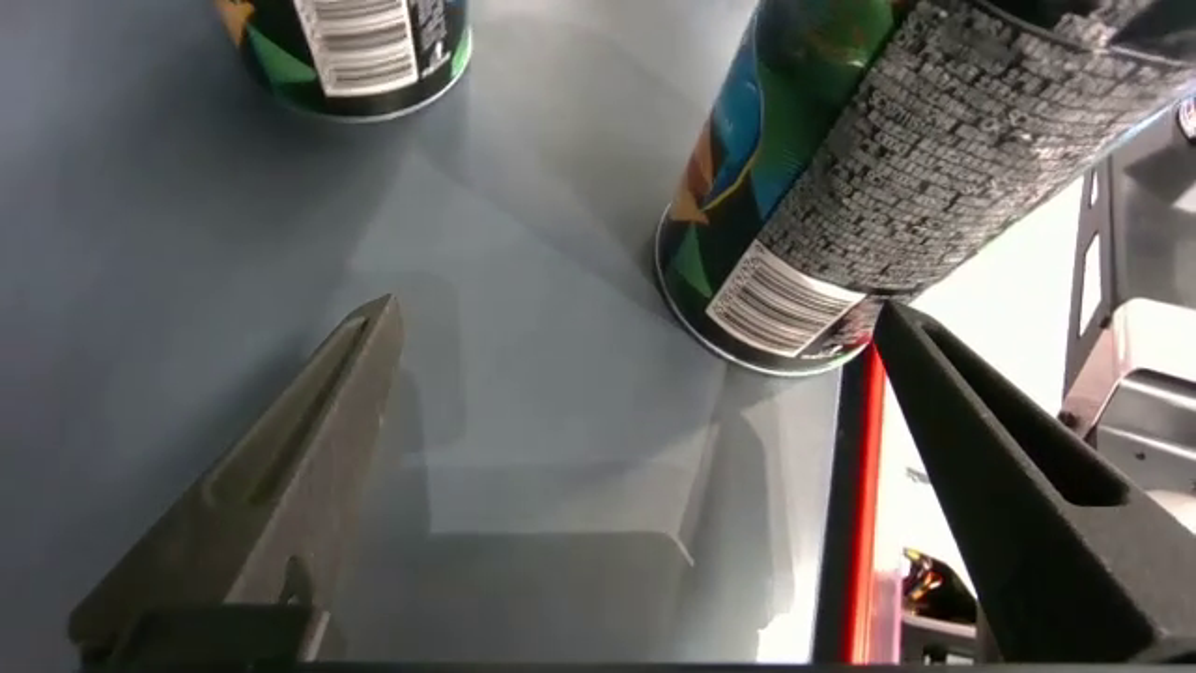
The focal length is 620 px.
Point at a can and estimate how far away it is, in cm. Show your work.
Location: (355, 58)
Edges: (242, 60), (468, 60)
Size in the image = 468 - 242 = 226 px
True size: about 5.9 cm
Depth = focal length * true size / size in the image = 620 * 5.9 / 226 = 16.2 cm
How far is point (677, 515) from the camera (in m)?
0.141
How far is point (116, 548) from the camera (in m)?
0.125
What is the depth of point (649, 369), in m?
0.155
